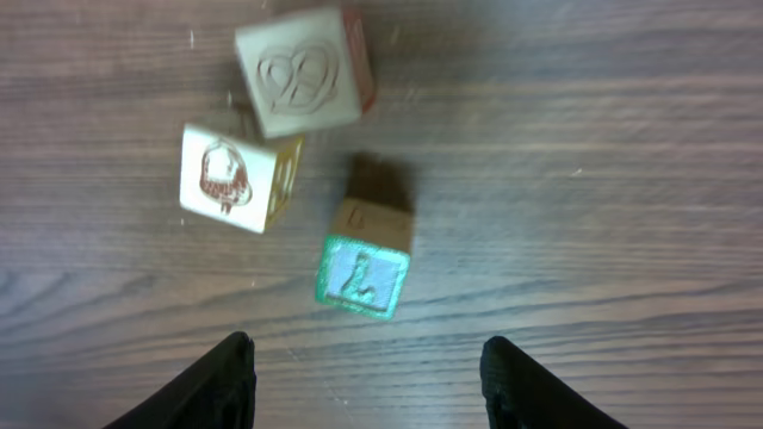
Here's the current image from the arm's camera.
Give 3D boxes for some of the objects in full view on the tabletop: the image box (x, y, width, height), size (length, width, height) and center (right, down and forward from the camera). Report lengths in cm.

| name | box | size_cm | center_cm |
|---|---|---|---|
| white wooden block | [236, 7, 138, 130] | [3.2, 3.0, 3.0] | [-2.0, -4.5, 11.9] |
| teal wooden block | [316, 199, 96, 120] | [2.9, 2.9, 3.1] | [-0.5, 1.4, 14.5] |

